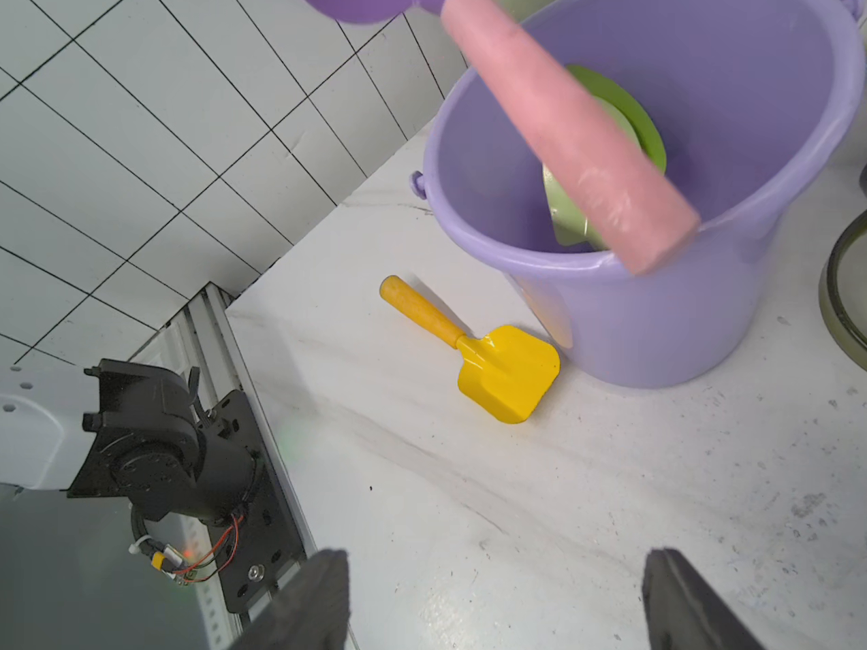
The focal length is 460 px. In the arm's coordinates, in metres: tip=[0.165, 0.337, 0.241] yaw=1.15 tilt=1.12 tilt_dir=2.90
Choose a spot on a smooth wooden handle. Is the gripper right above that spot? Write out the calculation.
Smooth wooden handle: pixel (399, 293)
Spot straight below the gripper: (633, 636)
Offset right in the picture ≈ -0.171 m
Offset up in the picture ≈ 0.253 m
Picture right, in the arm's axes = (cos(yaw), sin(yaw)) = (cos(1.15), sin(1.15)) = (0.408, 0.913)
Picture up, in the arm's axes = (-sin(yaw), cos(yaw)) = (-0.913, 0.408)
Move = offset right × picture right + offset up × picture up = -0.171 × (0.408, 0.913) + 0.253 × (-0.913, 0.408) = (-0.301, -0.053) m
New position = tip + move = (0.165, 0.337) + (-0.301, -0.053) = (-0.136, 0.284) m
Length of the move = √((-0.301)² + (-0.053)²) = 0.306 m
Lined up (within 0.02 m)? 0.306 ≥ 0.02, so no
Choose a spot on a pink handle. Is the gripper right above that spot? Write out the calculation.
Pink handle: pixel (626, 197)
Spot straight below the gripper: (633, 636)
Offset right in the picture ≈ 0.041 m
Offset up in the picture ≈ 0.109 m
Picture right, in the arm's axes = (cos(yaw), sin(yaw)) = (cos(1.15), sin(1.15)) = (0.408, 0.913)
Picture up, in the arm's axes = (-sin(yaw), cos(yaw)) = (-0.913, 0.408)
Move = offset right × picture right + offset up × picture up = 0.041 × (0.408, 0.913) + 0.109 × (-0.913, 0.408) = (-0.083, 0.082) m
New position = tip + move = (0.165, 0.337) + (-0.083, 0.082) = (0.082, 0.419) m
Length of the move = √((-0.083)² + 0.082²) = 0.117 m
Lined up (within 0.02 m)? 0.117 ≥ 0.02, so no
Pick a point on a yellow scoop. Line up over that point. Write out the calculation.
Yellow scoop: pixel (512, 365)
Spot straight below the gripper: (633, 636)
Offset right in the picture ≈ -0.067 m
Offset up in the picture ≈ 0.175 m
Picture right, in the arm's axes = (cos(yaw), sin(yaw)) = (cos(1.15), sin(1.15)) = (0.408, 0.913)
Picture up, in the arm's axes = (-sin(yaw), cos(yaw)) = (-0.913, 0.408)
Move = offset right × picture right + offset up × picture up = -0.067 × (0.408, 0.913) + 0.175 × (-0.913, 0.408) = (-0.187, 0.010) m
New position = tip + move = (0.165, 0.337) + (-0.187, 0.010) = (-0.022, 0.347) m
Length of the move = √((-0.187)² + 0.010²) = 0.187 m
Lined up already (within 0.02 m)? 0.187 ≥ 0.02, so no
